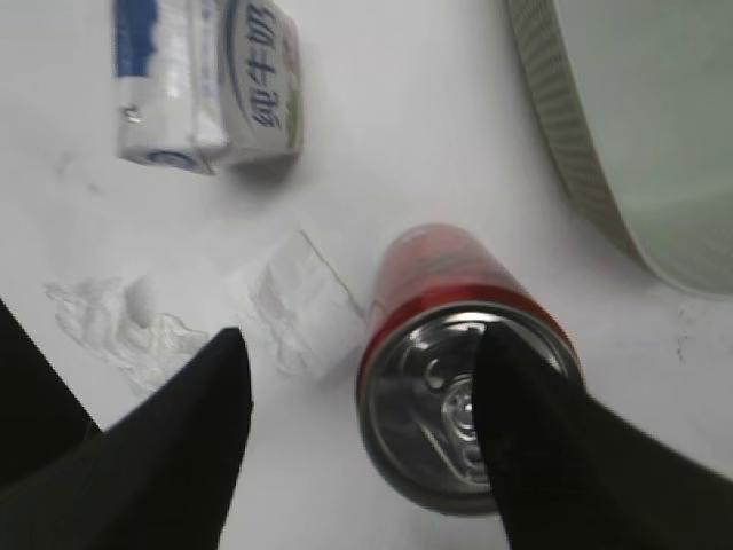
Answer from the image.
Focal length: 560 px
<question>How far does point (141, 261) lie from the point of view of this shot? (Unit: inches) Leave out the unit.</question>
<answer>11.3</answer>
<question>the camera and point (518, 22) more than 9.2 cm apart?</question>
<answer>yes</answer>
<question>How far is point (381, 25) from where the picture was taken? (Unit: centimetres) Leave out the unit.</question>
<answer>26.2</answer>
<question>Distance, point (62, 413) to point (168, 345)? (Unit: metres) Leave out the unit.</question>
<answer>0.087</answer>
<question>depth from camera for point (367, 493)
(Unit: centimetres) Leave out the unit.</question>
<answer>29.8</answer>
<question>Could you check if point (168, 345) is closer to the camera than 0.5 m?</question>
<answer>yes</answer>
